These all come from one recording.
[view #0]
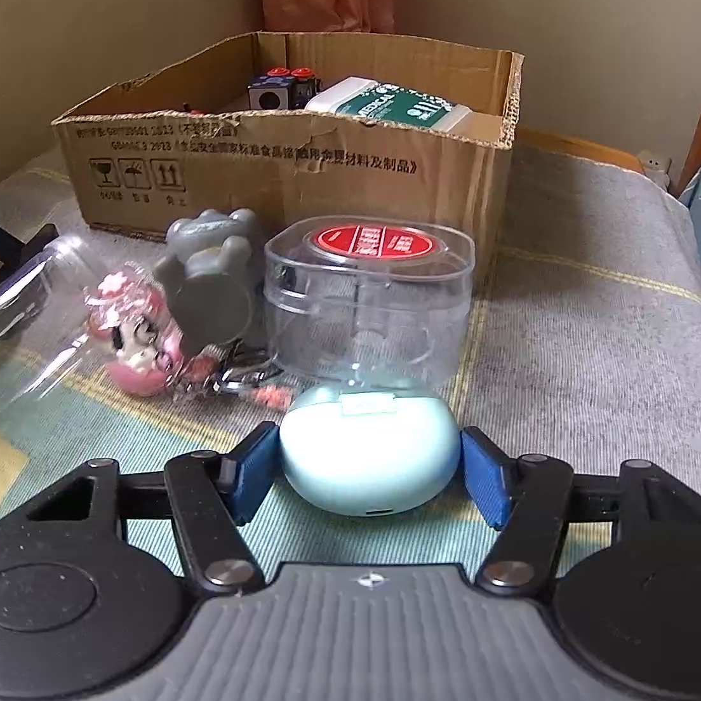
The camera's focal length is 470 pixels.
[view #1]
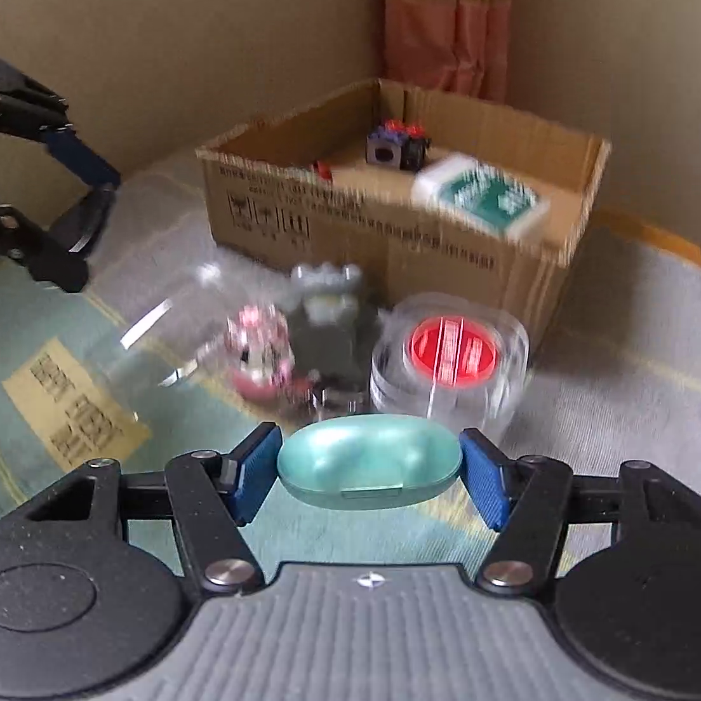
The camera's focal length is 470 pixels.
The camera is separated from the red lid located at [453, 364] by 22.1 centimeters.
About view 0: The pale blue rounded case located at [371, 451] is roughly 4.9 centimeters across.
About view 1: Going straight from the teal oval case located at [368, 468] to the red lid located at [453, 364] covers 11.5 centimeters.
